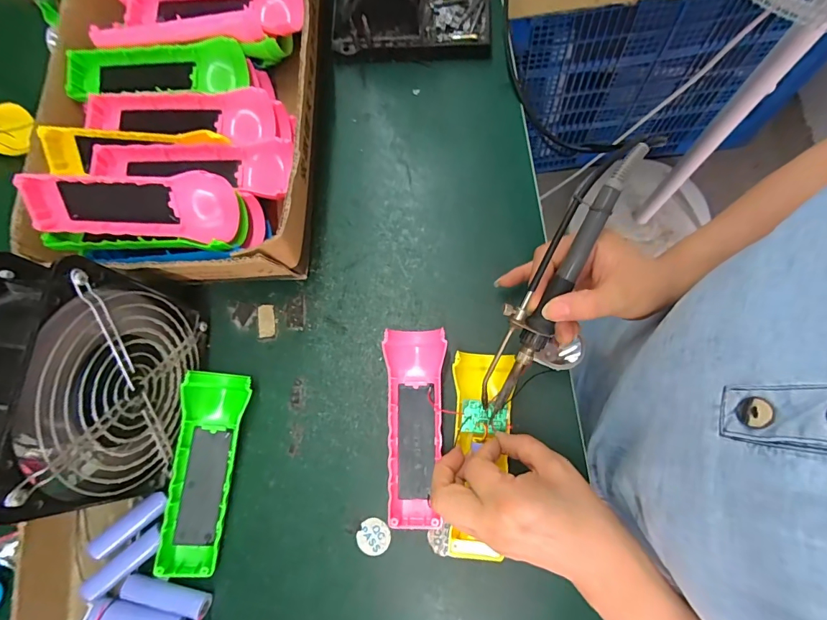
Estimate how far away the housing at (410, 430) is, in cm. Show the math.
Opposite edges: (414, 331), (414, 530)
True size ~ 16.3 cm
Apparent size = 530 - 331 = 199 px
Focal length ~ 410 px
Distance from the camera = focal length * true size / apparent size = 410 * 16.3 / 199 = 33.6 cm
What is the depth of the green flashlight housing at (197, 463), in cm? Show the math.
Opposite edges: (219, 373), (187, 579)
True size ~ 17.0 cm
Apparent size = sqrt((219 - 187)**2 + (579 - 373)**2) = 208 px
Distance from the camera = focal length * true size / apparent size = 410 * 17.0 / 208 = 33.5 cm
